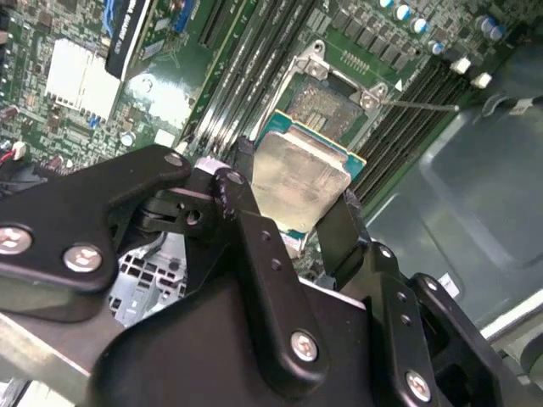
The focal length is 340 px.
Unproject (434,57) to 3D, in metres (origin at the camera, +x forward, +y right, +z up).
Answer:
(0.230, 0.114, 0.100)

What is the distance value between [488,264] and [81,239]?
20.0cm

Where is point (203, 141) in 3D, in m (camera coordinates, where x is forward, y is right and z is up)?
(0.259, -0.051, 0.047)

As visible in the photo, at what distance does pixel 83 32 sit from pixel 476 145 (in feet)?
0.911

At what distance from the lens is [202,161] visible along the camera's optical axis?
0.124 meters

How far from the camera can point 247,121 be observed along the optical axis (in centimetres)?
25.4

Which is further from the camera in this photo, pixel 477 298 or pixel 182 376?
pixel 477 298

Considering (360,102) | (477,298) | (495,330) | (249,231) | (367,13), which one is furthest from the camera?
(360,102)

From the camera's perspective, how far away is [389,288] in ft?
0.311

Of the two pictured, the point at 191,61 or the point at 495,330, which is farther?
the point at 191,61

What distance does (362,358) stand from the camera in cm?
7.6

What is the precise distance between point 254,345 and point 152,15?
6.14 inches

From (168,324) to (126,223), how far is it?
40mm

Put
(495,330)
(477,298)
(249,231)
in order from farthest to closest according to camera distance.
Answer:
(477,298)
(495,330)
(249,231)

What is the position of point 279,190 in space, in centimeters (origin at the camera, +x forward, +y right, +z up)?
(14.7, 0.4, 0.5)

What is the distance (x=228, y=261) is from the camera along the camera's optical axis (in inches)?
3.47

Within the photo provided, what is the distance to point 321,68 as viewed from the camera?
0.753 feet

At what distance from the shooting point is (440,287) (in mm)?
113

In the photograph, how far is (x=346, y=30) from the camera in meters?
0.219

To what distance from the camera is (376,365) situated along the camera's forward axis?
73mm

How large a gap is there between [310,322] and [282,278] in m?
0.012

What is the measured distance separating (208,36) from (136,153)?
0.154 metres

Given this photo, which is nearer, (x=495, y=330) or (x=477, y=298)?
(x=495, y=330)
